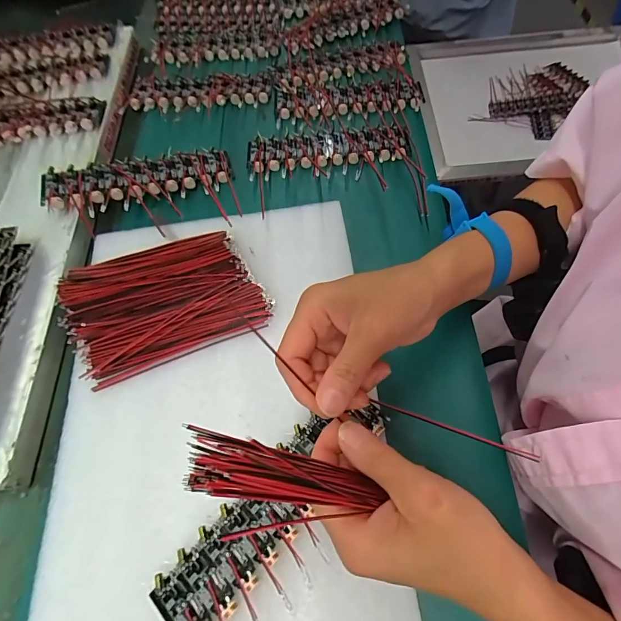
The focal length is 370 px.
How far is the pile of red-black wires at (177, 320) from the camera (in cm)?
28.8
